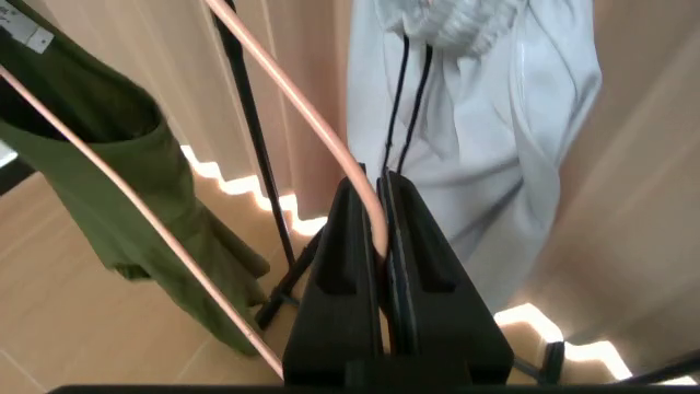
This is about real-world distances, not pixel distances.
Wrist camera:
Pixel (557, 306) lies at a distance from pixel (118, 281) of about 131.6 cm.
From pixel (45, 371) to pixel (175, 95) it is 85.3 cm.
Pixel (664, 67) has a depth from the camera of 43.7 cm.
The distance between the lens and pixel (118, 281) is 112.2 cm.
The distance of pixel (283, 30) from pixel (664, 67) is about 58.1 cm.
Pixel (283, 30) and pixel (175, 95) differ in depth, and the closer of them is pixel (283, 30).
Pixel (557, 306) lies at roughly 95.8 cm from the camera.
